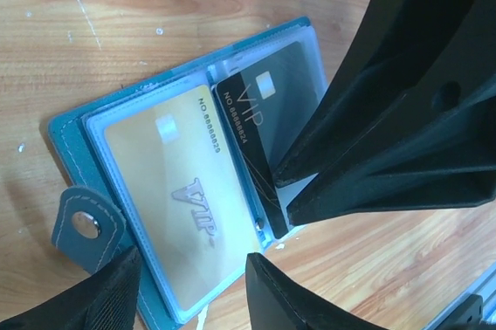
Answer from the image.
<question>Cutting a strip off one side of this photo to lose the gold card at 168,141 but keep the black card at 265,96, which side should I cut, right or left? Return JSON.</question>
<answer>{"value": "left"}</answer>
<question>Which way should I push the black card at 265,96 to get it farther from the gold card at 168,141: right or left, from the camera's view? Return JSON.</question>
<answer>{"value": "right"}</answer>
